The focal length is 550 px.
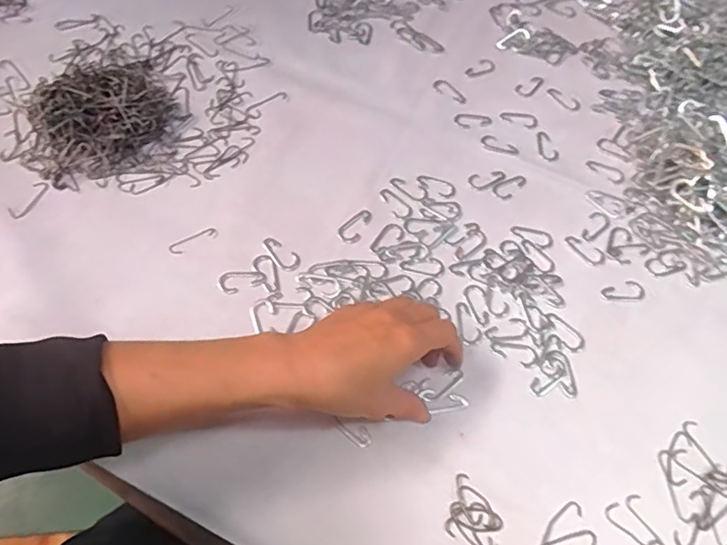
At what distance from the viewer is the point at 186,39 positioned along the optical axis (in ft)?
1.873

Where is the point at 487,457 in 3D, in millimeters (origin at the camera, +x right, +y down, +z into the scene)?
(87, 129, 387)

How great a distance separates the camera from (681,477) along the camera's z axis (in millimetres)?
388

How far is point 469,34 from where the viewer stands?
602 millimetres

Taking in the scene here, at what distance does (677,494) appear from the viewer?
15.08 inches

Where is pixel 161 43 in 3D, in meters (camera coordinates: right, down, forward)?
(-0.207, -0.234, 0.567)

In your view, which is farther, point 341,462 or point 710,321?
point 710,321

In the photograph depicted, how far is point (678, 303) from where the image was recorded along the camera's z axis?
45.8cm

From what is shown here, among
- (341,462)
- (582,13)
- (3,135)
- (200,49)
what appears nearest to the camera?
(341,462)

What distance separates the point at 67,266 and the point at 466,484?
346mm

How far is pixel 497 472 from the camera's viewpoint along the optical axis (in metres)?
0.383

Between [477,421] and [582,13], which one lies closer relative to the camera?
[477,421]

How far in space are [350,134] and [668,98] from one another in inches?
12.98

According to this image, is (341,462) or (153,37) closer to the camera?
(341,462)

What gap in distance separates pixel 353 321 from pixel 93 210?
0.871 feet

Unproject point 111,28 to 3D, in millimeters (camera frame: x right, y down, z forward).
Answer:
(-259, -250, 567)

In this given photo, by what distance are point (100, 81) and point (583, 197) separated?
444 millimetres

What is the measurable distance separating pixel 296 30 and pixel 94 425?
45.2 centimetres

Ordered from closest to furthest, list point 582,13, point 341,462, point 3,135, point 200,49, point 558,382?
point 341,462, point 558,382, point 3,135, point 200,49, point 582,13

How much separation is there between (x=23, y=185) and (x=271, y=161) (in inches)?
8.27

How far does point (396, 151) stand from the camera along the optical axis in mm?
517

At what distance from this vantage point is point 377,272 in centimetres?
45.3

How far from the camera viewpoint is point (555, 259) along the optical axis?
0.472 meters
